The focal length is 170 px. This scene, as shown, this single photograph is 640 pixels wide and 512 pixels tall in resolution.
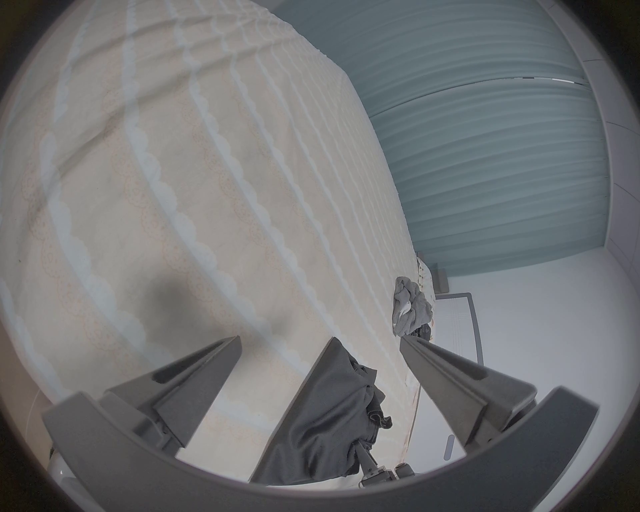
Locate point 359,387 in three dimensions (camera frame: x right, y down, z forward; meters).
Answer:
(0.061, 0.199, 0.221)

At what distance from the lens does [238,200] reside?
0.514 feet

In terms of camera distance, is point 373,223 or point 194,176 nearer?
point 194,176

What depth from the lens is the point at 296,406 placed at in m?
0.158

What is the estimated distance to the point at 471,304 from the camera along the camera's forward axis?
3.824 ft

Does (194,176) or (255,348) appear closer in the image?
(194,176)

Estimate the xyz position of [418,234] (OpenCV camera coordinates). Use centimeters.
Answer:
(95.4, -21.3, 151.5)

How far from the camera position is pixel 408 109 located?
97.7 cm

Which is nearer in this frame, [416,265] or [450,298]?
[416,265]

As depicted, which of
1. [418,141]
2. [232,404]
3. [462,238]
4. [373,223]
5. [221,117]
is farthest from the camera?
[462,238]

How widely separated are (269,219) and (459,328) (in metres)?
1.573

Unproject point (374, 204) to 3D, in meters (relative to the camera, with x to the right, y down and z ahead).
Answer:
(0.180, -0.169, 0.534)

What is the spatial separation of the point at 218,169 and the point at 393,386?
70.3 cm

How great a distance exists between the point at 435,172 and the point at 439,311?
1174 millimetres

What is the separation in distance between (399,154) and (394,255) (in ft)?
3.534

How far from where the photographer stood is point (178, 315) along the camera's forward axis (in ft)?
0.328

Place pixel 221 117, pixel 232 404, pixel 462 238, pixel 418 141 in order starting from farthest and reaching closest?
pixel 462 238, pixel 418 141, pixel 221 117, pixel 232 404

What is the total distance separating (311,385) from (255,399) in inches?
2.83

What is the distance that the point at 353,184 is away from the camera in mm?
402

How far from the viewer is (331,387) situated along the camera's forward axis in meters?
0.193

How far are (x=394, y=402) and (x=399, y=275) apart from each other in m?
0.490

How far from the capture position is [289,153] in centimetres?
22.7

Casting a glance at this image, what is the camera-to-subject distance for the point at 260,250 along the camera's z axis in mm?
171
